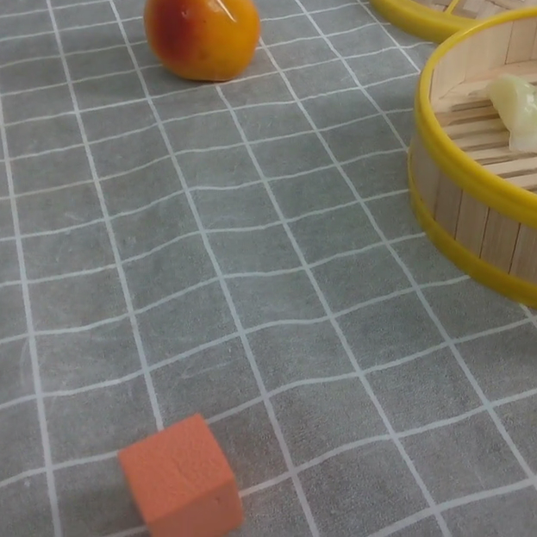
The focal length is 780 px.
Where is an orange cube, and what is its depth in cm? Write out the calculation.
Location: (179, 475)
Edges: (138, 508), (228, 465)
Apparent size = sqrt((228 - 138)^2 + (508 - 465)^2) = 100 px
Actual size ≈ 3.5 cm
Distance from the camera = focal length * actual size / apparent size = 780 * 3.5 / 100 = 27.3 cm
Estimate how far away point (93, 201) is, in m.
0.462
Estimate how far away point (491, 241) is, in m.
0.395
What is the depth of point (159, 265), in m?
0.423
